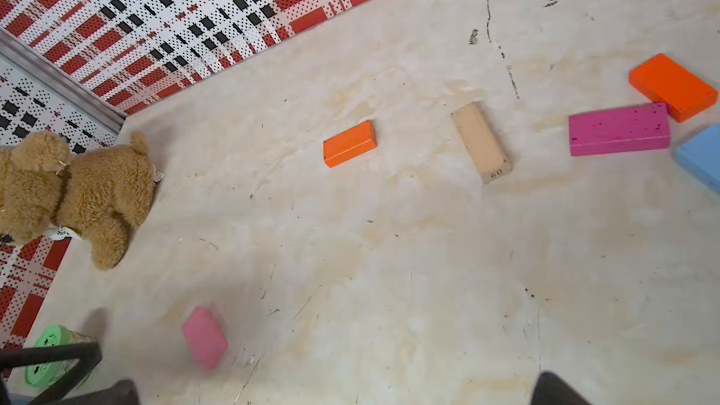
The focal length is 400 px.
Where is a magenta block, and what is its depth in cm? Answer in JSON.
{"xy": [627, 128], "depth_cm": 28.9}
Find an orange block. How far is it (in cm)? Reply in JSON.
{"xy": [663, 81], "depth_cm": 29.4}
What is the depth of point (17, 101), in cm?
76.0
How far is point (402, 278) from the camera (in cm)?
34.4
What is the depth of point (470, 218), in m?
0.337
